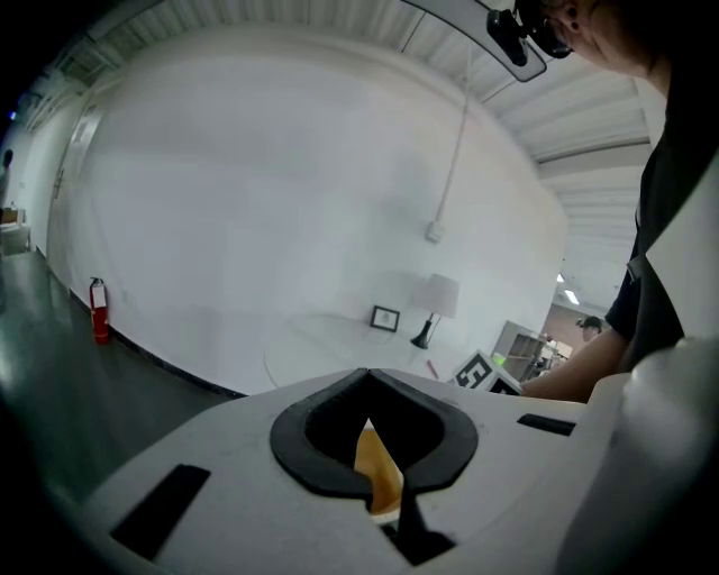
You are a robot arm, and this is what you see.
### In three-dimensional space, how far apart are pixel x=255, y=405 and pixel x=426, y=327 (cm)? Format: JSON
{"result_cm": 86.7}

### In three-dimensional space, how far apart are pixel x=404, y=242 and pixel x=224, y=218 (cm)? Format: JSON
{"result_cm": 91.3}

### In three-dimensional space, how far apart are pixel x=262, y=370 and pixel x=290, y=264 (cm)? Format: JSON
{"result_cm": 62.8}

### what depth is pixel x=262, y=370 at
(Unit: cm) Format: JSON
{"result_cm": 83.1}

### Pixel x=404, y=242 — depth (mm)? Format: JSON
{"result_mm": 859}

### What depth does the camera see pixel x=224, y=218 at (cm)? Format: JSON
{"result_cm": 65.2}

